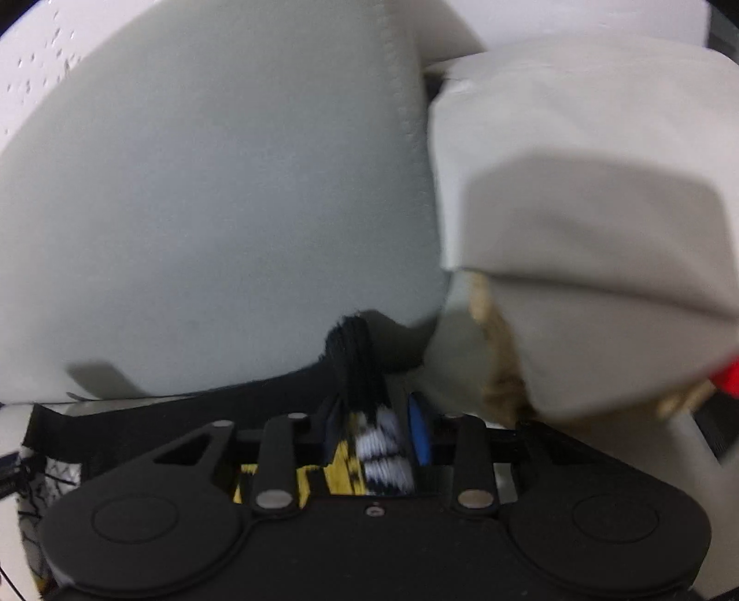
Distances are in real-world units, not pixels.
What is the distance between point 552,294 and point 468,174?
43mm

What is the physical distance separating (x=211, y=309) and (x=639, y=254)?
209 mm

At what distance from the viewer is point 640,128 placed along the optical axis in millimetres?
74

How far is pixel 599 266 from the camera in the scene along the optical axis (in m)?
0.079

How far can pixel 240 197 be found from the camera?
15.9 cm

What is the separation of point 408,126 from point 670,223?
0.121m

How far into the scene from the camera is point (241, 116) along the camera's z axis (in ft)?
0.443

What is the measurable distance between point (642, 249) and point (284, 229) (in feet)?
0.518

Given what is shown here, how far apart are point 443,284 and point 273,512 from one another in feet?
0.502

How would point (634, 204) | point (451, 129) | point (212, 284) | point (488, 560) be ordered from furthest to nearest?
point (212, 284)
point (451, 129)
point (634, 204)
point (488, 560)

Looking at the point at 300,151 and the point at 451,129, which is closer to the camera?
the point at 451,129

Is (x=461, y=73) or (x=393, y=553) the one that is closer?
(x=393, y=553)

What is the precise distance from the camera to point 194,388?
8.93 inches

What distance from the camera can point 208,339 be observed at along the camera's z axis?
204 millimetres

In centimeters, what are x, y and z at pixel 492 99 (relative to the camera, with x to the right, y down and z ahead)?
(3.9, -7.7, 9.9)

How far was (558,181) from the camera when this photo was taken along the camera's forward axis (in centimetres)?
8.3

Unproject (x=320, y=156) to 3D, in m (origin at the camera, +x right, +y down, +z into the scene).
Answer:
(-0.029, -0.079, 0.154)

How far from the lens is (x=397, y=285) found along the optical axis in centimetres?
18.9

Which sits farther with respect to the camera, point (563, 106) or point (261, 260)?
point (261, 260)

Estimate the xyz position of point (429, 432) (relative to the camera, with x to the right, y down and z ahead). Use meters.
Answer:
(0.014, 0.031, 0.093)

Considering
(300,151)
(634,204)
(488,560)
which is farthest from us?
(300,151)

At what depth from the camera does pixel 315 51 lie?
0.405 ft

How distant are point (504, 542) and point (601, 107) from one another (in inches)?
4.81
